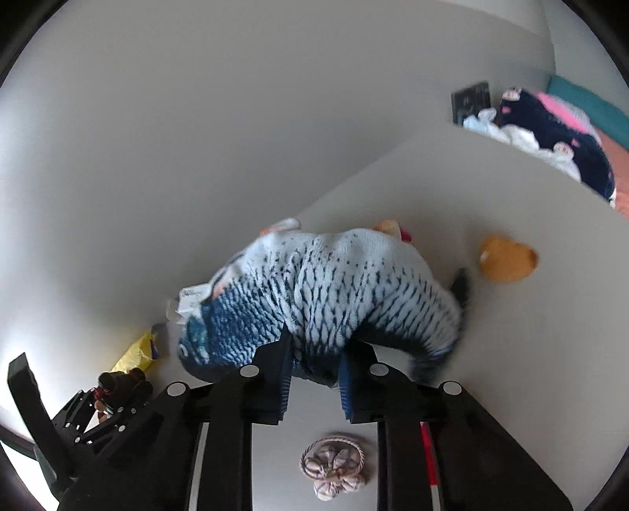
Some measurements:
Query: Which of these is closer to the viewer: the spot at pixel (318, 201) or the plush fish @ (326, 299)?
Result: The plush fish @ (326, 299)
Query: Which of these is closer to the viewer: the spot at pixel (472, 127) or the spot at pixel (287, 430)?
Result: The spot at pixel (287, 430)
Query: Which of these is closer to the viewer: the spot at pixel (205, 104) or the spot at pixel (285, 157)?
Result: The spot at pixel (205, 104)
